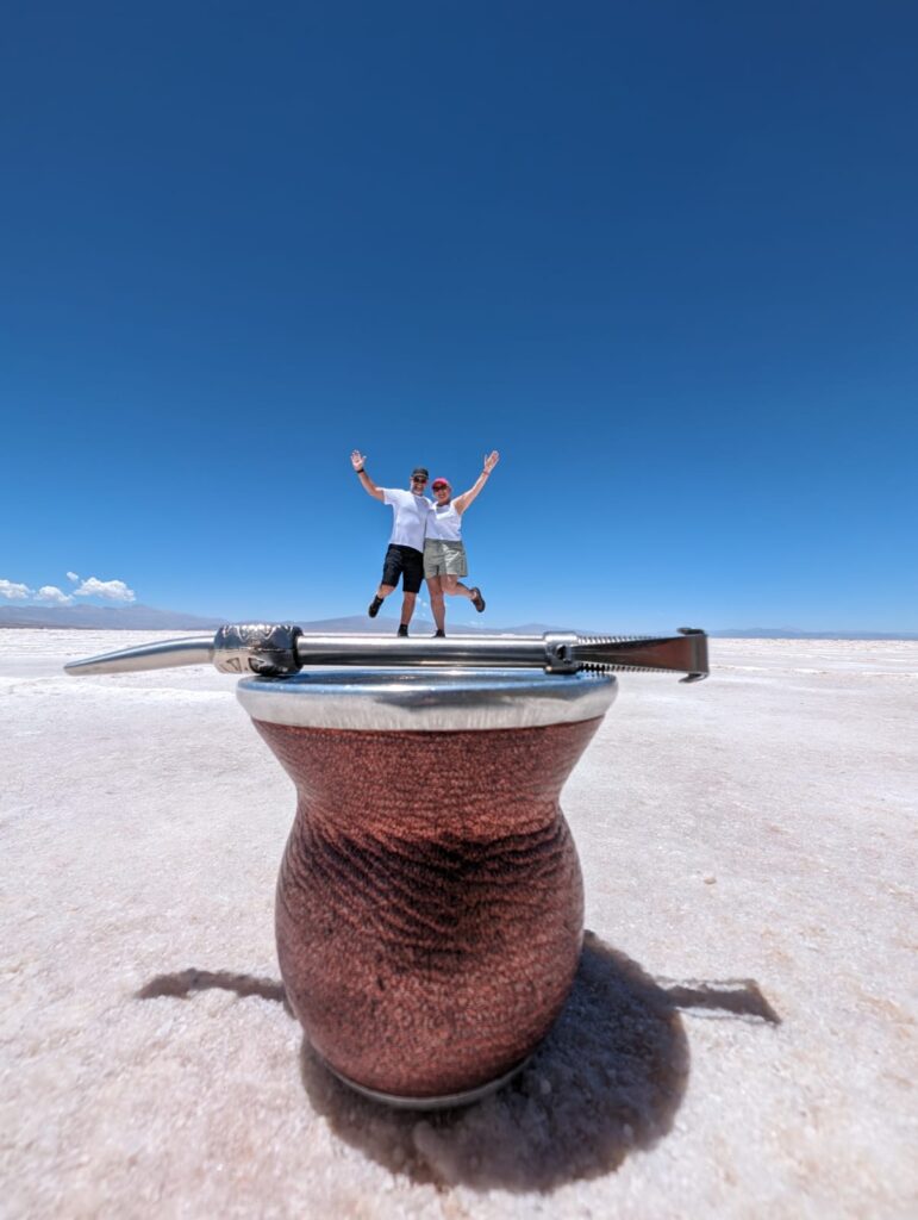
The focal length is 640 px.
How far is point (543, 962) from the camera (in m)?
0.165
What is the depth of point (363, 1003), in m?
0.156
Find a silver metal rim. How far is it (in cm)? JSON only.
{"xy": [426, 698], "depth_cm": 13.8}
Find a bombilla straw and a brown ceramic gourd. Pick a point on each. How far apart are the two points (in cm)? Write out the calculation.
Bombilla straw: pixel (406, 653), depth ≈ 18.5 cm
Brown ceramic gourd: pixel (429, 867), depth ≈ 15.7 cm
Gap across the image ≈ 5.1 cm
Depth gap = 18.5 - 15.7 = 2.8 cm
Distance = sqrt(gap across the image^2 + depth gap^2) = sqrt(5.1^2 + 2.8^2) = 5.8 cm
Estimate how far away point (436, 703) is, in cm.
13.9
